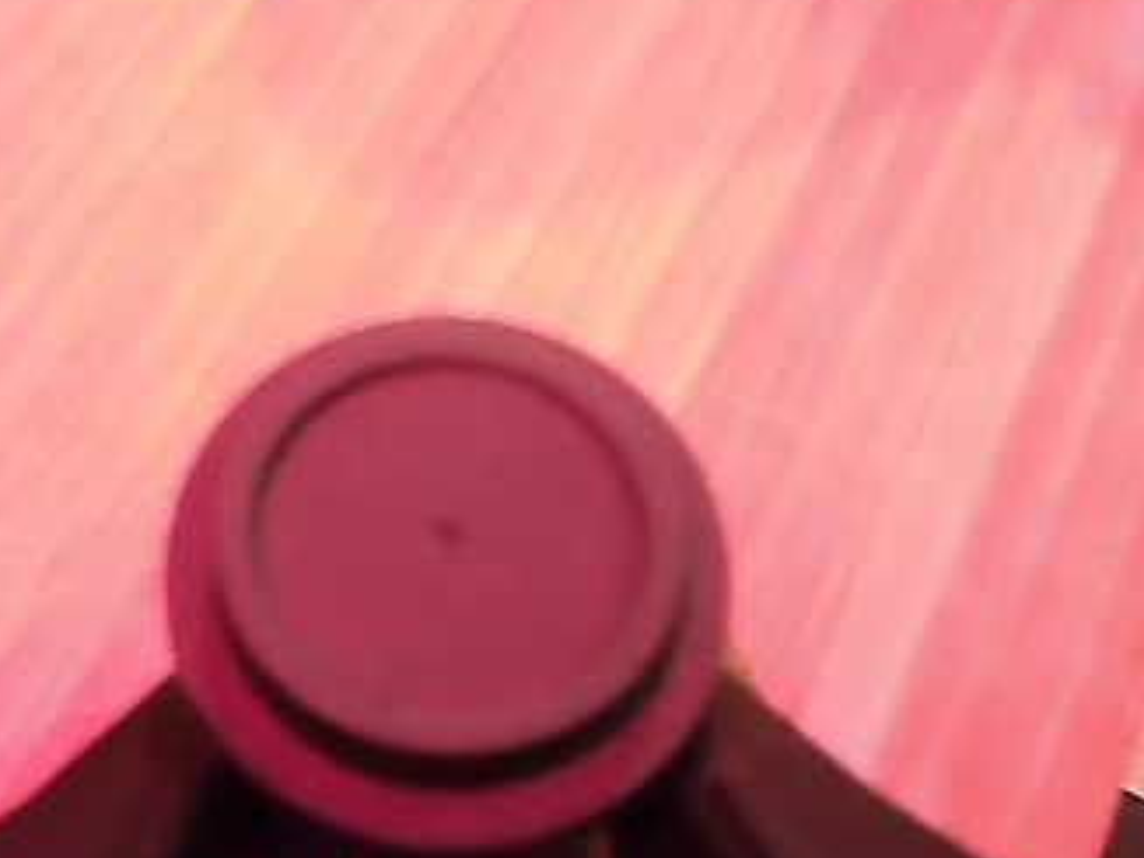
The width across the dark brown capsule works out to 3.5 centimeters.
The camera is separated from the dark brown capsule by 9.8 centimeters.
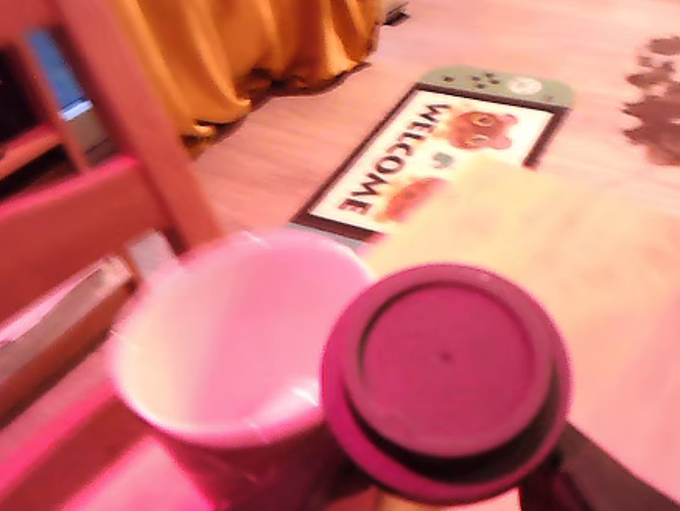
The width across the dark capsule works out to 3.5 centimeters.
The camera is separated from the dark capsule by 9.6 centimeters.
